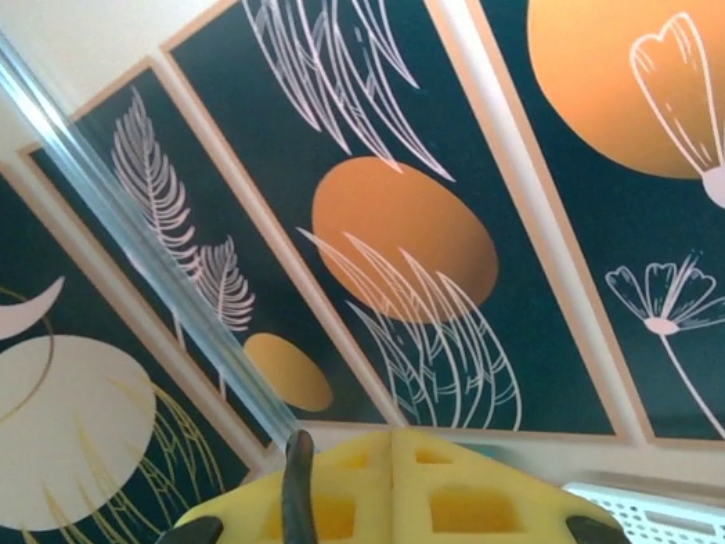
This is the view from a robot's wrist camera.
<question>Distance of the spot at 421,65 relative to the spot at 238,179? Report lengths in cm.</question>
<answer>29.9 cm</answer>
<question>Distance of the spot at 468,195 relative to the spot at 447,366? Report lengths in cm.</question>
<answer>26.3 cm</answer>
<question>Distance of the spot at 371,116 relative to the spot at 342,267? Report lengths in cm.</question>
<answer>21.9 cm</answer>
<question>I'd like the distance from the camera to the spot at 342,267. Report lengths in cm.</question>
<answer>69.2 cm</answer>
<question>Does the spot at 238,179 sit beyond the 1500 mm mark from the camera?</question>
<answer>No</answer>
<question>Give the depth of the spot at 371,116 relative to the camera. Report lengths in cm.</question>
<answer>53.3 cm</answer>
